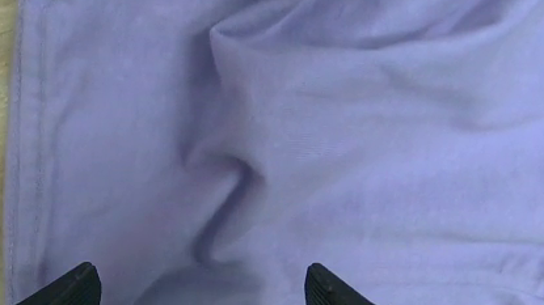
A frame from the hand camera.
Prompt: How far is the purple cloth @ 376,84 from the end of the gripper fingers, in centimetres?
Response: 9cm.

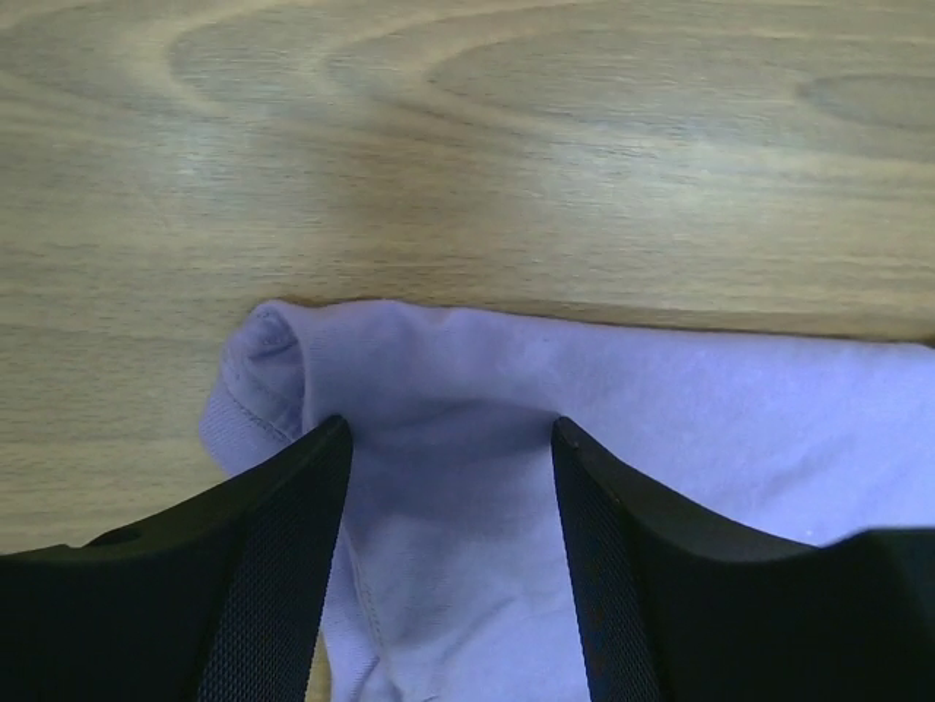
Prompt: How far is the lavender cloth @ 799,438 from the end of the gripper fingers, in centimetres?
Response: 10cm.

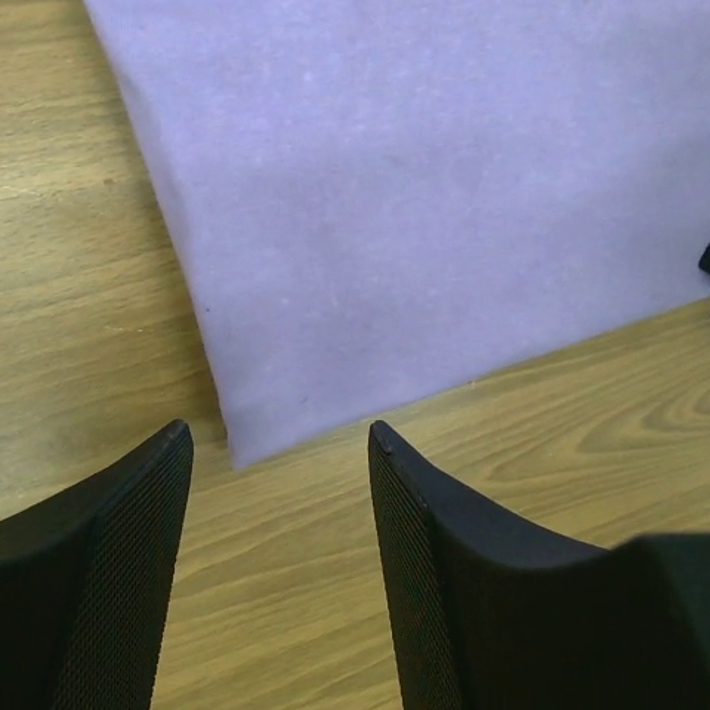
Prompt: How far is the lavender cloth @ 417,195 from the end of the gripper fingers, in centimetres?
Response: 10cm.

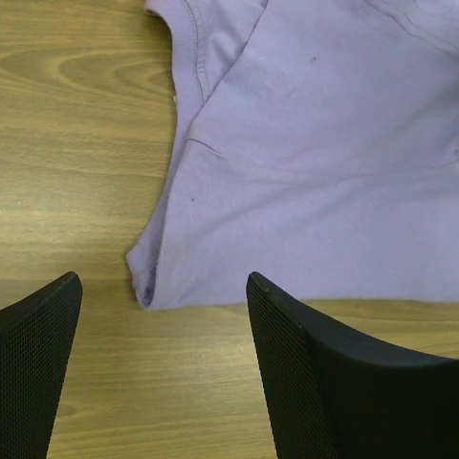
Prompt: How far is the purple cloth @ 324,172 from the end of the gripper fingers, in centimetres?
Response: 18cm.

